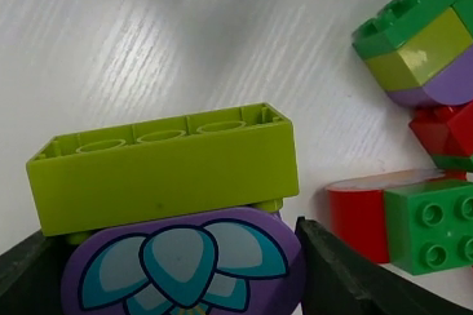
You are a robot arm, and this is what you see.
Question: If the robot grabbed the green brick near column 436, row 233 when it meant to grab the green studded block near column 141, row 172, did it err to the right or left?
Answer: right

Question: If the green brick near column 436, row 233 and the green studded block near column 141, row 172 were slid sideways until both sat on one line of sight from the camera, which would block the view of the other, the green studded block near column 141, row 172 or the green brick near column 436, row 233?
Answer: the green studded block

Question: Moving a pointer rightward across the image, is the green brick near column 436, row 233 reached after the green studded block near column 141, row 172?
Answer: yes

Question: If the green brick near column 436, row 233 were perfectly sharp in this shot, would any blur on the green studded block near column 141, row 172 come from it being in front of the focus or behind the focus?
Answer: in front of the focus

